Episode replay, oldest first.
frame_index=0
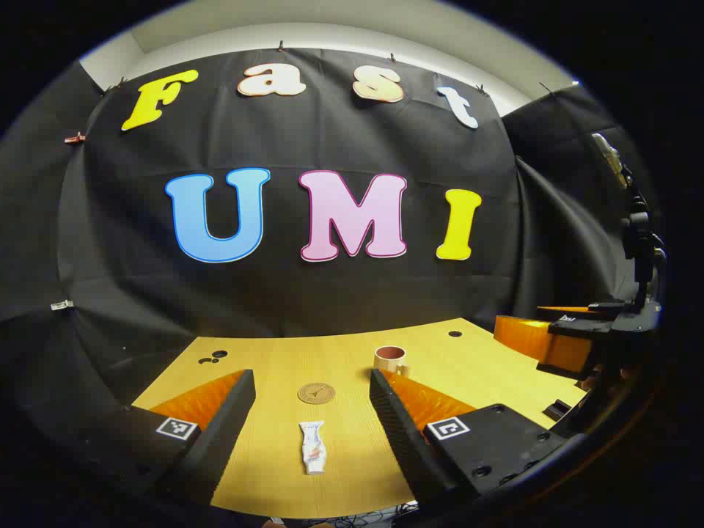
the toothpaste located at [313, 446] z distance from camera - 29 cm
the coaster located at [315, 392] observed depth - 48 cm
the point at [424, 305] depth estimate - 90 cm
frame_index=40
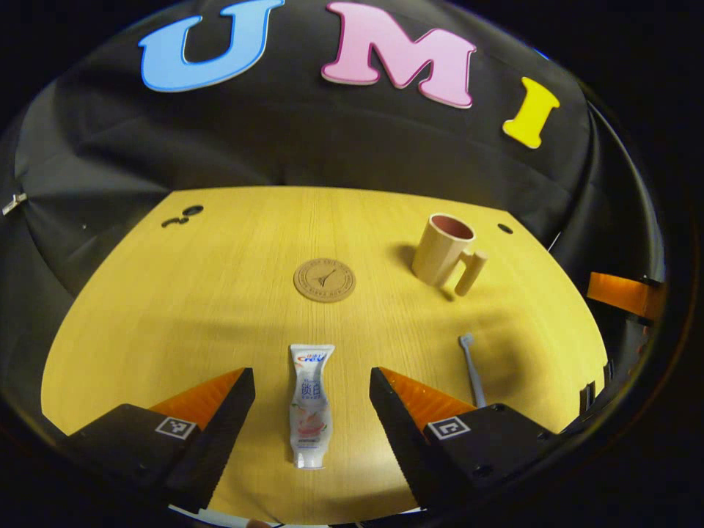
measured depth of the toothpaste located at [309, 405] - 19 cm
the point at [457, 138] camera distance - 49 cm
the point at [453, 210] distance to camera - 63 cm
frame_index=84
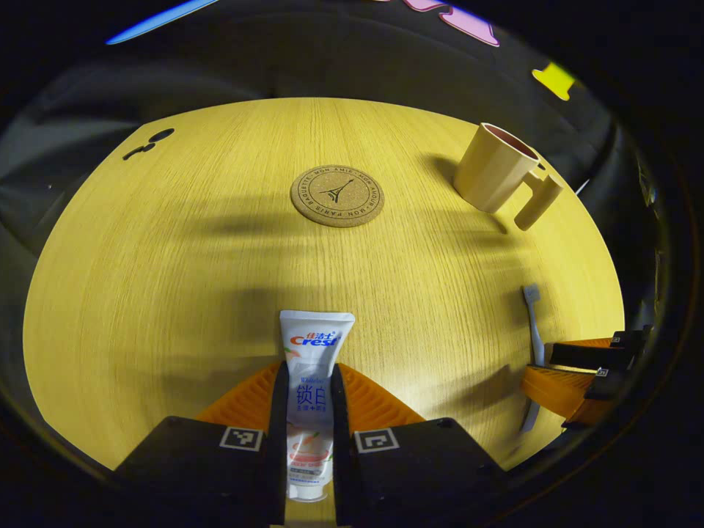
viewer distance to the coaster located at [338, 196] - 22 cm
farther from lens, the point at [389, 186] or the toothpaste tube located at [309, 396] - The point at [389, 186]
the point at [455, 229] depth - 24 cm
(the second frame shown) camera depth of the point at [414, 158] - 54 cm
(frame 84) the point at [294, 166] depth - 24 cm
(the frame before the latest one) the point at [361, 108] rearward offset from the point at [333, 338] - 14 cm
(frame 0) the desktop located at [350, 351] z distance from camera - 71 cm
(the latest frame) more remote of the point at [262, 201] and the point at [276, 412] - The point at [262, 201]
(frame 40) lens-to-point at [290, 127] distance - 43 cm
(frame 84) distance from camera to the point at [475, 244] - 23 cm
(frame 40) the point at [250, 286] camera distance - 31 cm
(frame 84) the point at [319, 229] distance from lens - 20 cm
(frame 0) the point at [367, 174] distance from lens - 73 cm
